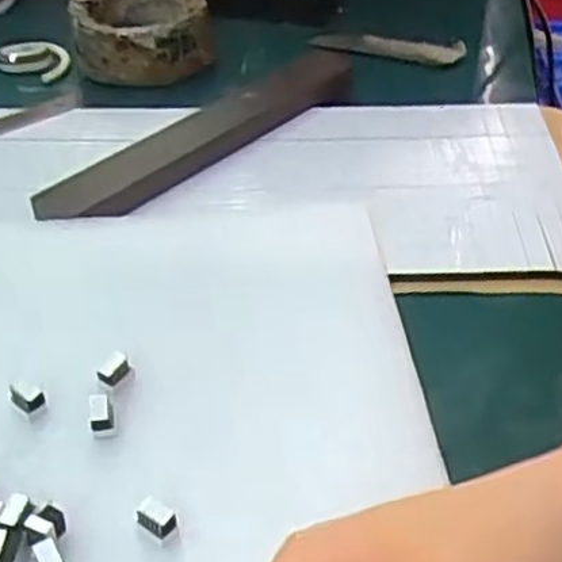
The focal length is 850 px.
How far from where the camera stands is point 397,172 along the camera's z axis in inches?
17.57

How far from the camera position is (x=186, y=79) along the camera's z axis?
54.2 centimetres

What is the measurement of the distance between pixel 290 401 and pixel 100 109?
10.03 inches

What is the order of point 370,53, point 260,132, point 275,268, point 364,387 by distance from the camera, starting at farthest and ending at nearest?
1. point 370,53
2. point 260,132
3. point 275,268
4. point 364,387

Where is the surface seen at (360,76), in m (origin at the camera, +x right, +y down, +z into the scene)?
(0.048, -0.124, 0.516)

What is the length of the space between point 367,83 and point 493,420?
258mm

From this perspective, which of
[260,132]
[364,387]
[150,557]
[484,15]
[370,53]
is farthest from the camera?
[484,15]

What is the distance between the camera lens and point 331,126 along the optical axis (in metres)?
0.480

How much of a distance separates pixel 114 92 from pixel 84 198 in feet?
0.419

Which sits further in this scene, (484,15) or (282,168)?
(484,15)

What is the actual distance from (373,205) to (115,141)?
0.150m

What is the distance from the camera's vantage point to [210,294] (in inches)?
14.14

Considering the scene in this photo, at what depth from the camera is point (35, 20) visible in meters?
0.589

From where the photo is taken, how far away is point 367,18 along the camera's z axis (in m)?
0.606

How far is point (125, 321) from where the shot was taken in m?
0.340

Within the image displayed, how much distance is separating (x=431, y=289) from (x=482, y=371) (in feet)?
0.167

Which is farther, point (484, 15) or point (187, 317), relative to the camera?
point (484, 15)

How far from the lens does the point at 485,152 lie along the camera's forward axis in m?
0.454

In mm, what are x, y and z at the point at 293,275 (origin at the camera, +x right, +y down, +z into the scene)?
(5, -2, 373)

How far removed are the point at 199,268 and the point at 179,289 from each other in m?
0.015

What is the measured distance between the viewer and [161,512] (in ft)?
0.899

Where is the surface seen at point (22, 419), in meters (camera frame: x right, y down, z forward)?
(-0.094, 0.050, 0.311)
